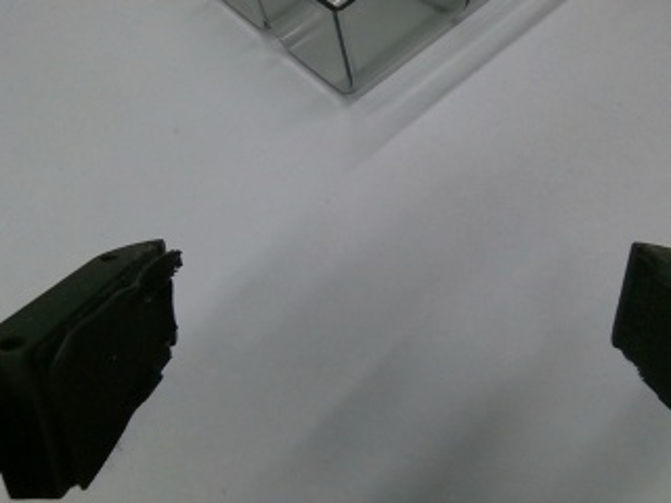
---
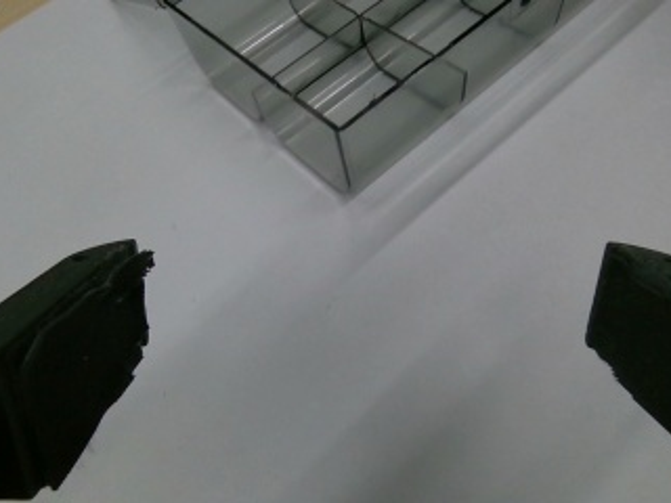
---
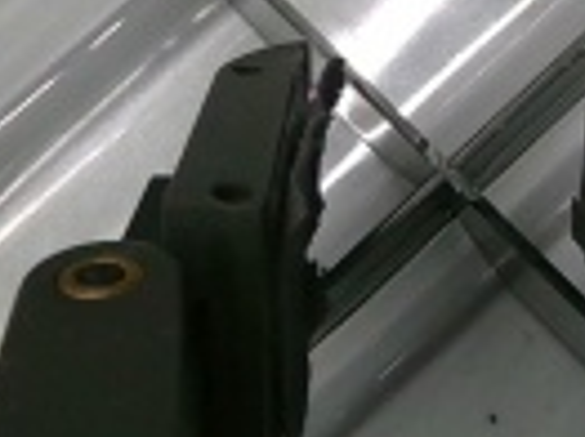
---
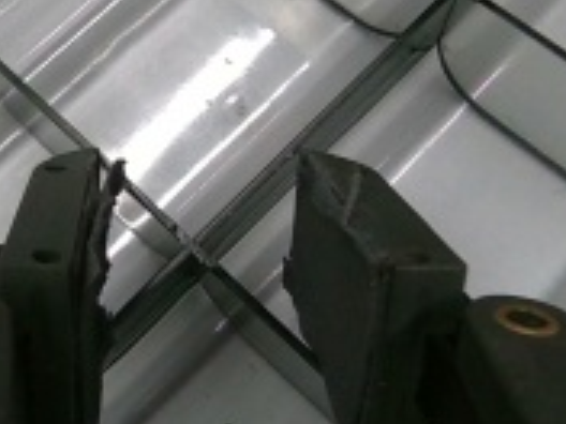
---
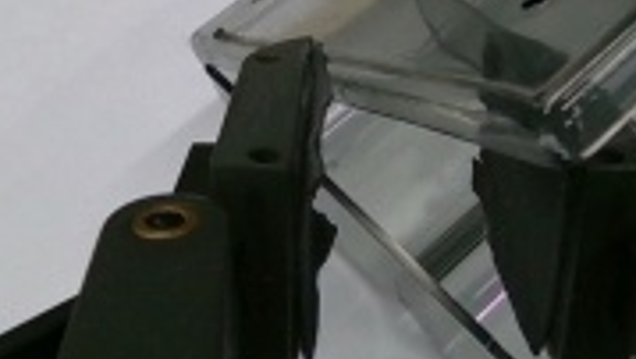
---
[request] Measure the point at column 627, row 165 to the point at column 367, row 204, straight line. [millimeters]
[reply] It's about 120 millimetres.
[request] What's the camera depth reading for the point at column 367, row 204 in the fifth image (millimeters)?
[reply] 196 millimetres, roughly.
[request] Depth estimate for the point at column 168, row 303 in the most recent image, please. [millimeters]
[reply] The depth is 66 millimetres.
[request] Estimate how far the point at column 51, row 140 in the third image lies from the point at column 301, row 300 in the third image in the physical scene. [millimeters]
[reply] Roughly 71 millimetres in a straight line.
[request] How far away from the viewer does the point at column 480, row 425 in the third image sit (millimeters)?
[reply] 115 millimetres or so.
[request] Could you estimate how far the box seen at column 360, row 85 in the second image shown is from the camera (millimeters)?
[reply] Estimated at 215 millimetres.
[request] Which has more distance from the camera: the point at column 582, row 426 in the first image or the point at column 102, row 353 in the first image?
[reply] The point at column 582, row 426 in the first image is further.
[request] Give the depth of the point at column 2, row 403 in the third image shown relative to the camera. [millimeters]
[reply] Somewhere near 50 millimetres.
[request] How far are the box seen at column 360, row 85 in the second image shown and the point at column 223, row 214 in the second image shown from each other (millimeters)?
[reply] Close to 89 millimetres.
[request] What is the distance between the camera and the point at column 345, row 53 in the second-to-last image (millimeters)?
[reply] Maybe 137 millimetres.
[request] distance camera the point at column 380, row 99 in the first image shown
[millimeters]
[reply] 183 millimetres.
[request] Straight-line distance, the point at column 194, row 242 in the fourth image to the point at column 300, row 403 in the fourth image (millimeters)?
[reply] Approximately 35 millimetres.
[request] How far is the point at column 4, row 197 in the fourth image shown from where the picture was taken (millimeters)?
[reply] The point at column 4, row 197 in the fourth image shown sits about 122 millimetres away.
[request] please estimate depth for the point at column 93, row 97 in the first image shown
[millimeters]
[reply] Approximately 220 millimetres.
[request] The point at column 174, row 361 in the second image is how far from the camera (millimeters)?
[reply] That's 167 millimetres.
